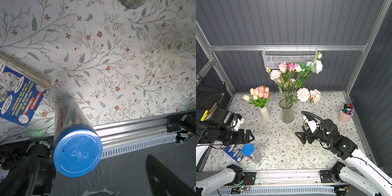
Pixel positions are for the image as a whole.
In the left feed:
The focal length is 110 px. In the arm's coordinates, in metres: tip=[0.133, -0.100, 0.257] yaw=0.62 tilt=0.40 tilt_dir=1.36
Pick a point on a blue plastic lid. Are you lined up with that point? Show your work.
Blue plastic lid: pixel (77, 152)
Spot straight below the gripper: (80, 134)
Offset right in the image ≈ -0.005 m
Offset up in the image ≈ -0.024 m
Image right, in the arm's axes = (cos(yaw), sin(yaw)) = (cos(0.62), sin(0.62)) = (0.814, 0.581)
Image up, in the arm's axes = (-sin(yaw), cos(yaw)) = (-0.581, 0.814)
Move = offset right * image right + offset up * image up = -0.005 * (0.814, 0.581) + (-0.024) * (-0.581, 0.814) = (0.010, -0.022) m
Target = tip + move = (0.133, -0.100) + (0.010, -0.022) = (0.143, -0.122) m
Distance to move = sqrt(0.010^2 + (-0.022)^2) = 0.024 m
Lined up (within 0.02 m)? 0.024 >= 0.02, so no
